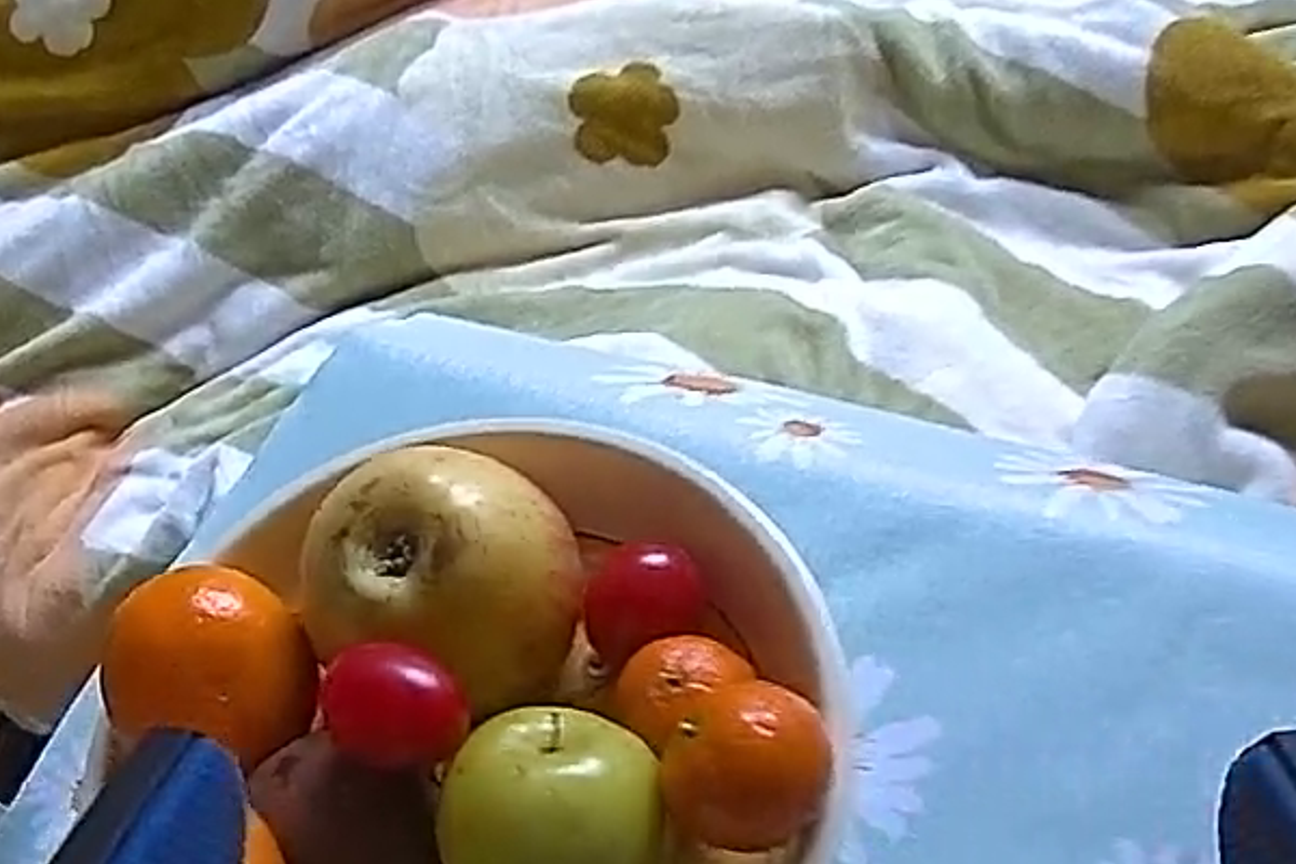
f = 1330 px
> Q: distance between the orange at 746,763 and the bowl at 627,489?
10.6 centimeters or so.
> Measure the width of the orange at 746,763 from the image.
My estimate is 3.6 centimeters.
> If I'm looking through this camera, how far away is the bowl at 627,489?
About 35.4 centimeters.
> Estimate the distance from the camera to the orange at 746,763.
I'd estimate 26.6 centimeters.
